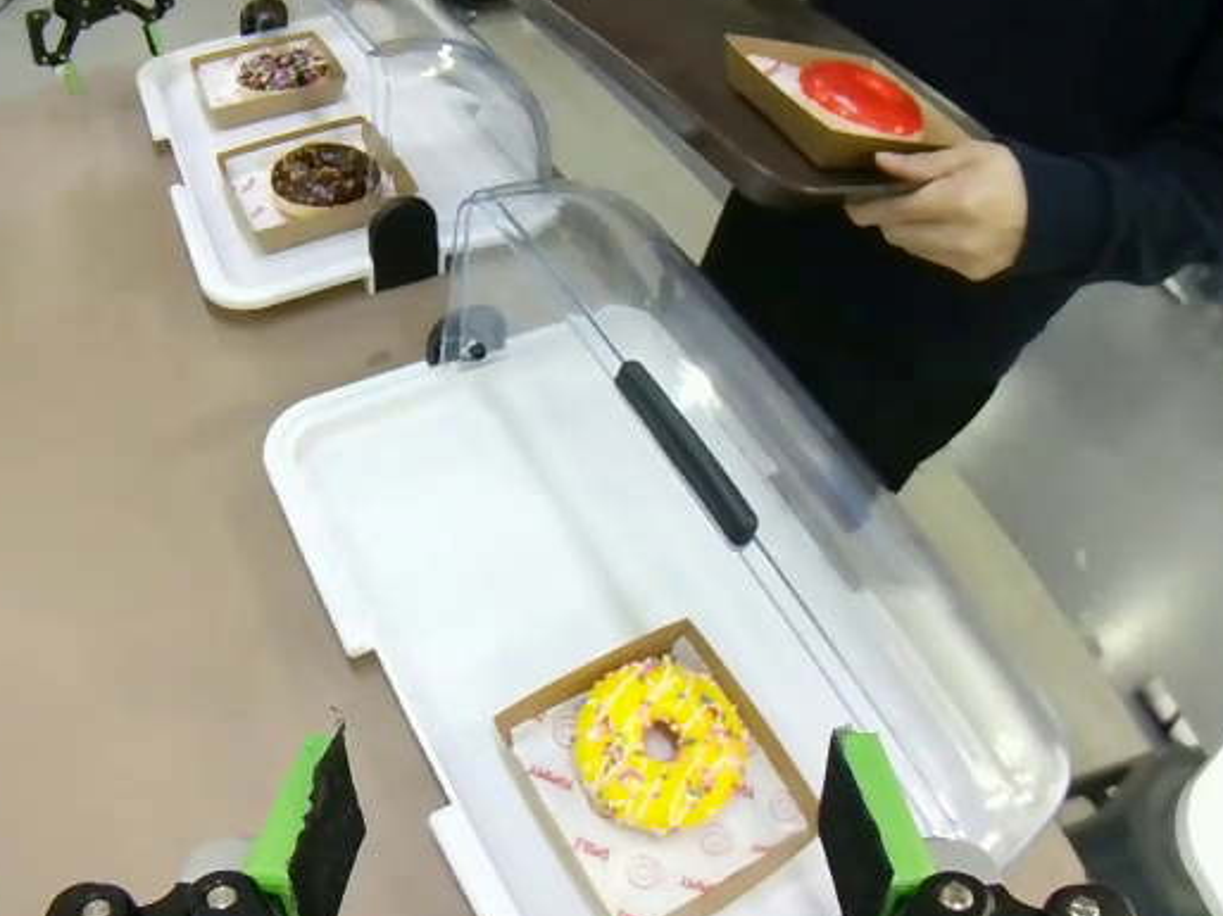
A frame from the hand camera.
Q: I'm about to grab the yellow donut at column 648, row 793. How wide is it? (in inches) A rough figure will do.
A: 4 inches or so.
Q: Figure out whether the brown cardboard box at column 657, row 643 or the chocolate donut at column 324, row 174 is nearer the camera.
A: Closer: the brown cardboard box
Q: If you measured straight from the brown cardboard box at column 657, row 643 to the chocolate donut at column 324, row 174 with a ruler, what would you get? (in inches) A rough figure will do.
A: It's about 19 inches.
